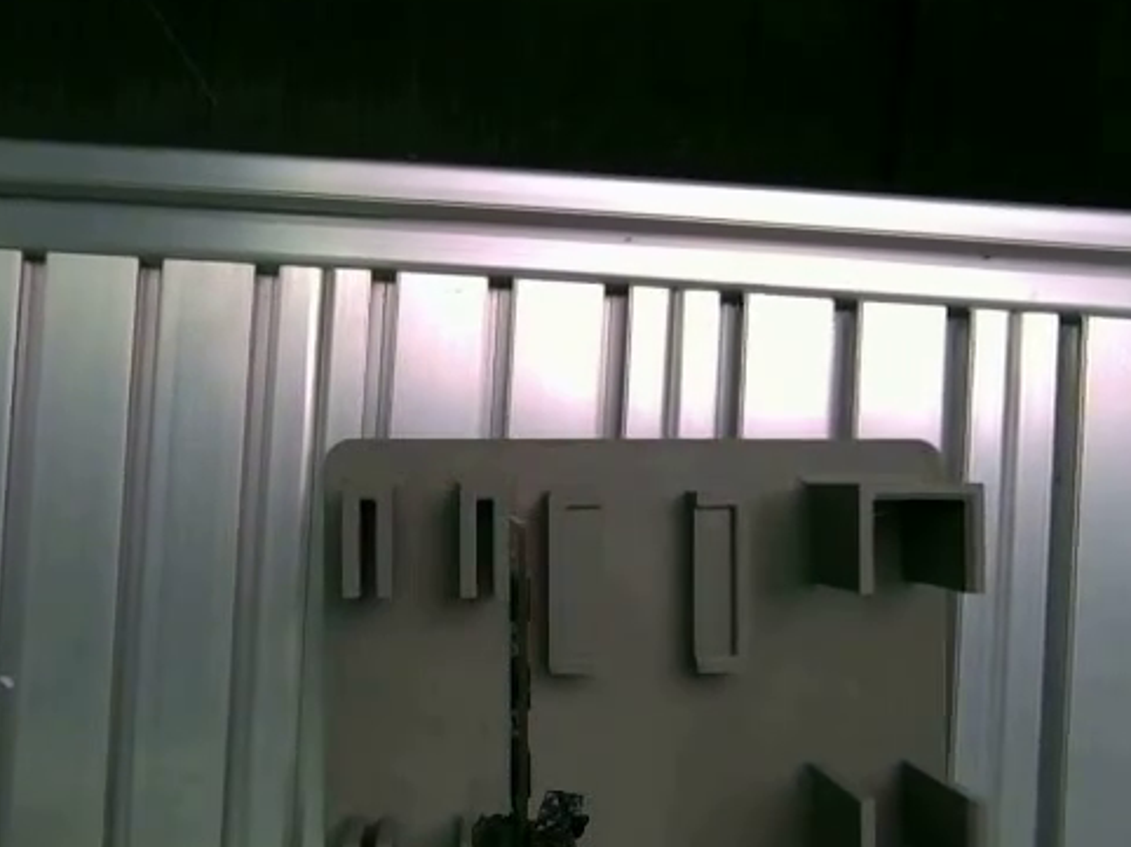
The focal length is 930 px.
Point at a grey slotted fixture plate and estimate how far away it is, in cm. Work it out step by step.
Pixel: (742, 712)
Endpoints: (327, 708), (946, 708)
Size in the image = 946 − 327 = 619 px
Real size ≈ 20.8 cm
Distance from the camera = focal length × real size / size in the image = 930 × 20.8 / 619 = 31.3 cm
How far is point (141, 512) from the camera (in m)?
0.310
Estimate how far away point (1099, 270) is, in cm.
32.0
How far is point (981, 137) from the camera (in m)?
1.158
